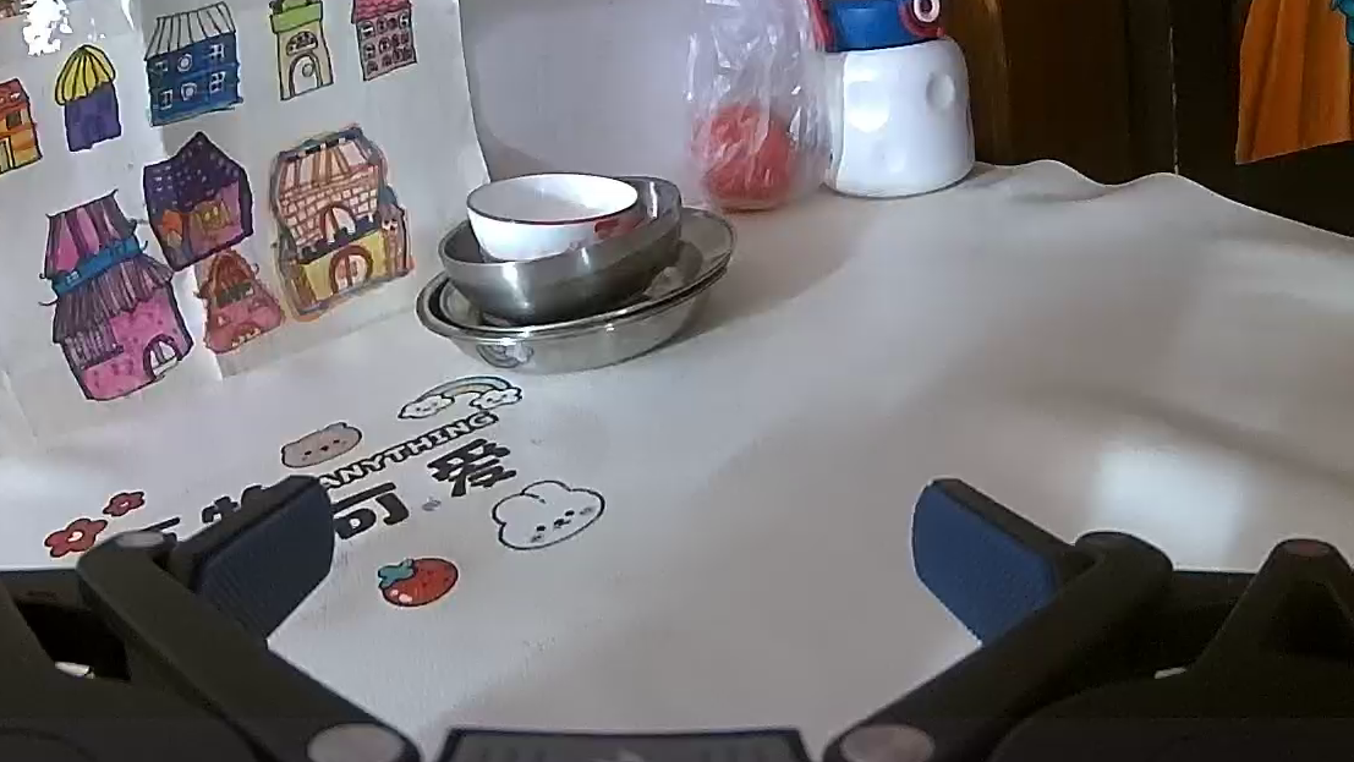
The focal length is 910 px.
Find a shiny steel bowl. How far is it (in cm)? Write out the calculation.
Position in the image: (588, 280)
Endpoints: (455, 287), (681, 228)
Size in pixels = sqrt((681 - 455)**2 + (287 - 228)**2) = 234 px
True size ~ 11.4 cm
Distance = focal length * true size / size in pixels = 910 * 11.4 / 234 = 44.3 cm
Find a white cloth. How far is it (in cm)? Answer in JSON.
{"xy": [1187, 368], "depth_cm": 31.5}
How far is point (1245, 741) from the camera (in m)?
0.05
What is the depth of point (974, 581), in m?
0.10
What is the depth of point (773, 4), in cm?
53.9
